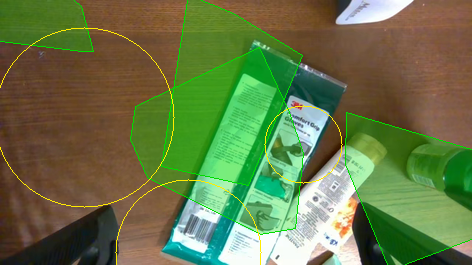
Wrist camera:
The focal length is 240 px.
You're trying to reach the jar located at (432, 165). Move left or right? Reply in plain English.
Right, as far as I can tell.
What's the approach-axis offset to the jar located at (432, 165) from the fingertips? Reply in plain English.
Looks like 0.205 meters.
